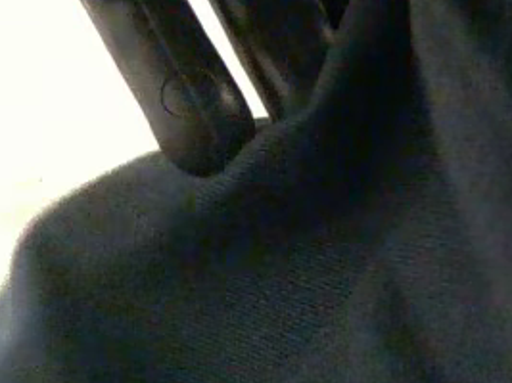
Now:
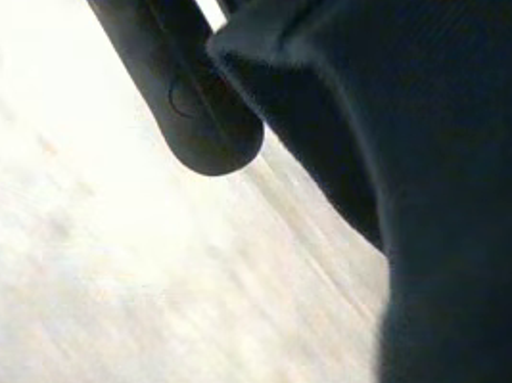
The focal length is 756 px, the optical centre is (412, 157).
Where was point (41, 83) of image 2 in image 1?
out of view
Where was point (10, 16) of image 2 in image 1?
out of view
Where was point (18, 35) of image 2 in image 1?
out of view
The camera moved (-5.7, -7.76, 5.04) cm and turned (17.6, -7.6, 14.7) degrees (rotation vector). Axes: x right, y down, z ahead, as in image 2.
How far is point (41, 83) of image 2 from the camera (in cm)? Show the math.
In image 1: out of view, so can't triangulate
Depth ≈ 73.2 cm
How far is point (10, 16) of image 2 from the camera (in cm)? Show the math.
In image 1: out of view, so can't triangulate
Depth ≈ 76.4 cm
